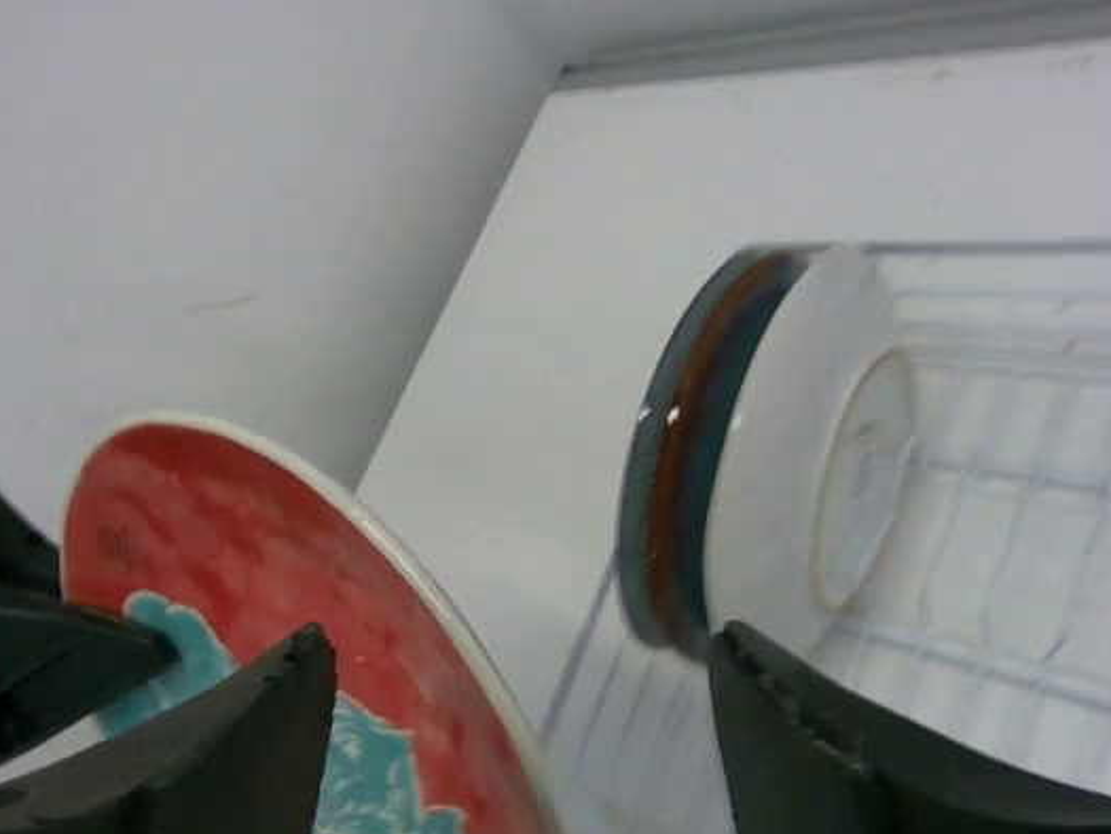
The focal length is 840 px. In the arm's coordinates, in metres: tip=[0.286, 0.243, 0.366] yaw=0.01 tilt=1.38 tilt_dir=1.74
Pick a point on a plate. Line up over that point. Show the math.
Plate: pixel (809, 477)
Going straight down, the gripper lands at: (995, 823)
Error right in the picture ≈ -0.008 m
Error up in the picture ≈ 0.124 m
Picture right, in the arm's axes = (cos(yaw), sin(yaw)) = (cos(0.01), sin(0.01)) = (1.000, 0.010)
Picture up, in the arm's axes = (-sin(yaw), cos(yaw)) = (-0.010, 1.000)
Move = error right · picture right + error up · picture up = -0.008 · (1.000, 0.010) + 0.124 · (-0.010, 1.000) = (-0.009, 0.124) m
Goal = tip + move = (0.286, 0.243) + (-0.009, 0.124) = (0.277, 0.367) m
Distance to move = √((-0.009)² + 0.124²) = 0.124 m
Lined up to begin with (within 0.02 m)? 0.124 ≥ 0.02, so no
